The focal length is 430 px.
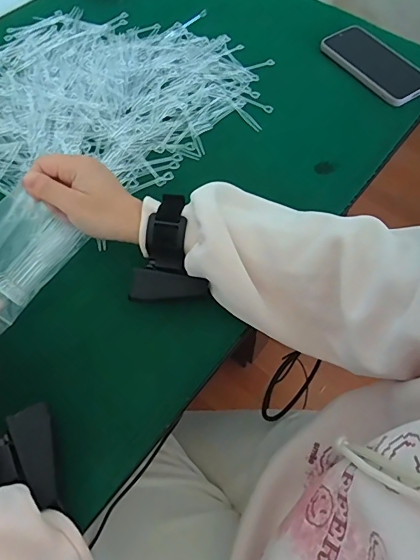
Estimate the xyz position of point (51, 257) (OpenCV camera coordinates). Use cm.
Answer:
(-14.7, -2.2, 41.1)

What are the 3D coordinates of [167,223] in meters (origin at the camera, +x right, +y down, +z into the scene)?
(-0.038, -0.052, 0.387)

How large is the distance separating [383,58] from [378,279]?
39.2cm

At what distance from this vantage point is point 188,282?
41.0 centimetres

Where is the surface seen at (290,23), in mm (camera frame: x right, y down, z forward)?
(119, -383, 604)

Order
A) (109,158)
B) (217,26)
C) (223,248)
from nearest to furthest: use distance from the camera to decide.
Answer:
(223,248) < (109,158) < (217,26)

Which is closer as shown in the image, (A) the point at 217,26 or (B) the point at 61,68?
(B) the point at 61,68

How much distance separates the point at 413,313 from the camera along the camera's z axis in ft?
1.05

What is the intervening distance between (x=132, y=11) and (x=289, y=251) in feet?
1.83

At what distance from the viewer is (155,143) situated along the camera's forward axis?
51.7cm

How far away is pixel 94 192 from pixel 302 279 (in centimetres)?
19.9

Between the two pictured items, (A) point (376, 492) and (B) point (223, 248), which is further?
(B) point (223, 248)

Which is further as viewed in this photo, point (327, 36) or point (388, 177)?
point (388, 177)

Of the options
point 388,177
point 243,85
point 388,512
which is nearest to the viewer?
point 388,512

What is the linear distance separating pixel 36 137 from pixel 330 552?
19.99 inches

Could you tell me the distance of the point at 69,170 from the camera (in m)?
0.38

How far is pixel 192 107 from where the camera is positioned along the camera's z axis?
0.54 m

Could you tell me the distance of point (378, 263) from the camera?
355 millimetres

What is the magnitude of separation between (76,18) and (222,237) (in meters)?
0.49

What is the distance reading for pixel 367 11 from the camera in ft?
4.81

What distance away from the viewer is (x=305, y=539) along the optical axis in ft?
1.10

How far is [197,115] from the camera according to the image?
1.773ft

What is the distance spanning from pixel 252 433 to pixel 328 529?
0.24 m
